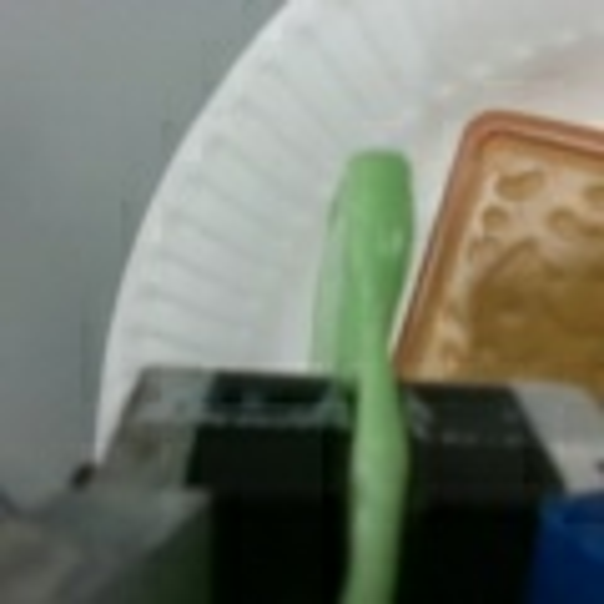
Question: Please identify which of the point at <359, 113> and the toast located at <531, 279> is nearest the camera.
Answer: toast located at <531, 279>

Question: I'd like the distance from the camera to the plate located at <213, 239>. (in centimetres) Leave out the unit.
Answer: 15.9

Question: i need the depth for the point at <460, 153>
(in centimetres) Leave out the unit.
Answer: 12.7

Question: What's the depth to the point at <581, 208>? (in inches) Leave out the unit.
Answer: 4.6

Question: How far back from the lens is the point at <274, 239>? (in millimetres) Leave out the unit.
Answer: 156

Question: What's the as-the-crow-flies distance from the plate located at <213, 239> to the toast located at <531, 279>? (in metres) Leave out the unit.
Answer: 0.068

